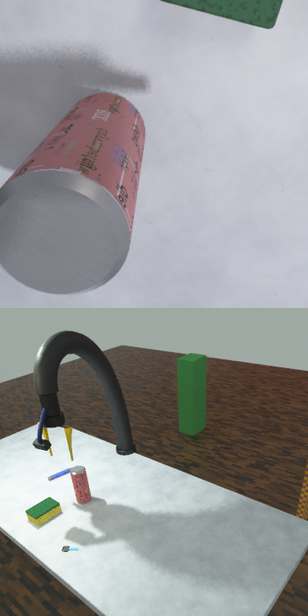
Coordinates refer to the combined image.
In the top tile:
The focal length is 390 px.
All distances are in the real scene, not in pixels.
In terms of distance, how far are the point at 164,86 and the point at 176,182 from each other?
68mm

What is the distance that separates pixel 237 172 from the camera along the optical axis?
274 mm

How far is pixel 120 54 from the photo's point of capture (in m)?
0.25

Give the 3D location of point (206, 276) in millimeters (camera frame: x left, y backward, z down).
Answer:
(-41, -306, 95)

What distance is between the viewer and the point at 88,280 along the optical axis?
14.6cm

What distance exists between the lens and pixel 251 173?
274mm

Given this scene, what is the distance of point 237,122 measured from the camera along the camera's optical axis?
0.26 m

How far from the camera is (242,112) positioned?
259 mm

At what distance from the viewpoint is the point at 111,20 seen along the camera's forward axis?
0.24 meters

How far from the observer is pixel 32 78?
0.26 metres

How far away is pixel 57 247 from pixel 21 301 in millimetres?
210

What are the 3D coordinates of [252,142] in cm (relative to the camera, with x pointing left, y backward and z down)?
(-6.7, -26.6, -0.8)

